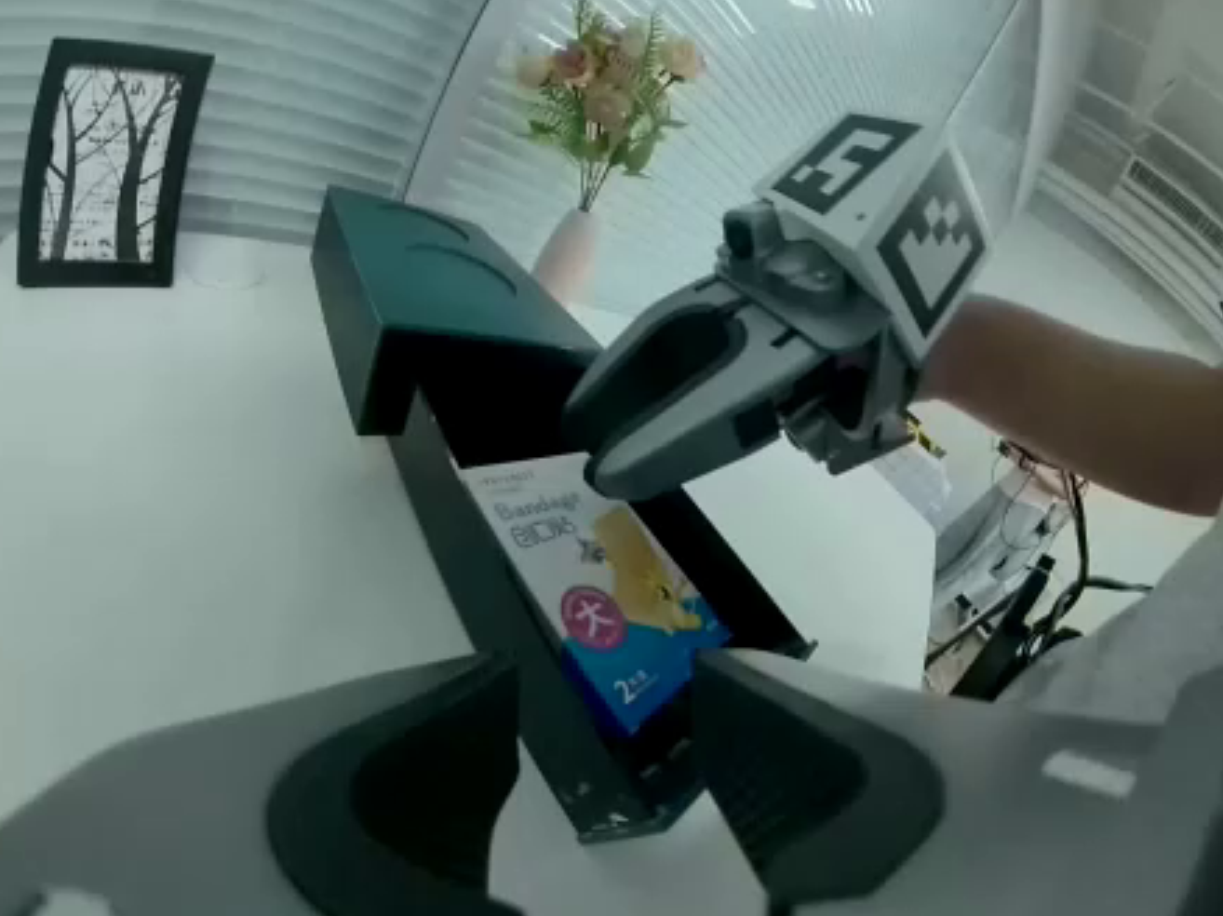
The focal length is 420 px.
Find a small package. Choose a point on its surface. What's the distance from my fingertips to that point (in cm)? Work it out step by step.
Where the fingertips would meet: pixel (647, 640), depth ~ 11.0 cm
Small package: pixel (601, 579), depth ~ 18.5 cm
Ahead = object depth - fingertip depth = 18.5 - 11.0 = 7.5 cm
Right of the fingertips ~ -1.5 cm
Down from the fingertips ~ 0.6 cm
Distance = sqrt(ahead**2 + right**2 + down**2) = sqrt(7.5**2 + (-1.5)**2 + 0.6**2) = 7.7 cm
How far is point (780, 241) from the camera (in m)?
0.17
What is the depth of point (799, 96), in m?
0.54
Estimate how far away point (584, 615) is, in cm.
16.5
